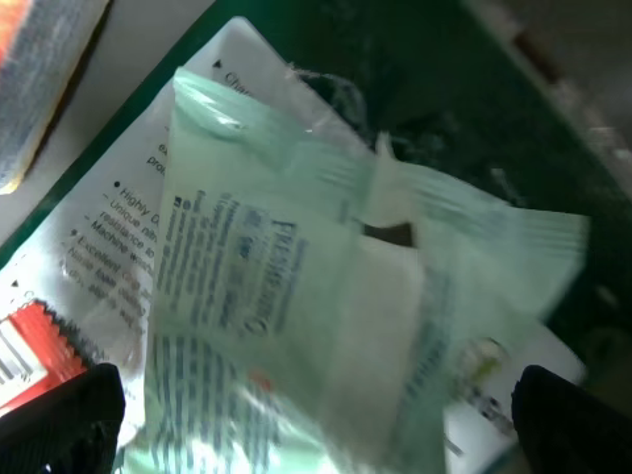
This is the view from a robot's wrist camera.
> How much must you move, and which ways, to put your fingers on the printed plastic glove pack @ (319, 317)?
Right: 0.002 m, up: 0.009 m, forward: 0.014 m
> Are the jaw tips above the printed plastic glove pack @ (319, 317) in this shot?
No
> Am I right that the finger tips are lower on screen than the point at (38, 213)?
Yes
